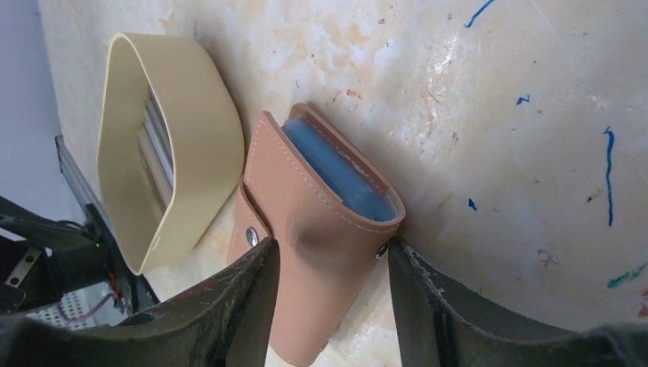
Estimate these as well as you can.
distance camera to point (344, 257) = 139mm
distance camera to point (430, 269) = 106mm
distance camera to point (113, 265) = 539mm
